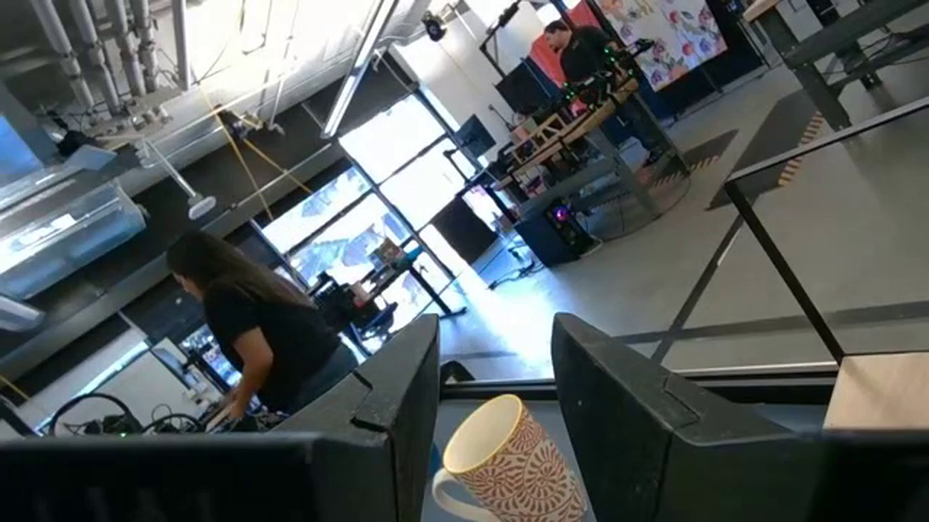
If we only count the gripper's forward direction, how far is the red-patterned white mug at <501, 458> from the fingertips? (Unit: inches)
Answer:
7.6 in
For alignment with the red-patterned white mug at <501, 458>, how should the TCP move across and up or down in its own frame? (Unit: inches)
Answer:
0.7 in to the right and 8.4 in down
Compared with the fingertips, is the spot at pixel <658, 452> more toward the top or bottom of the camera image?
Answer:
bottom
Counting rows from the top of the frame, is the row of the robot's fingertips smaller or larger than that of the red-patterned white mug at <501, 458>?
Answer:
smaller
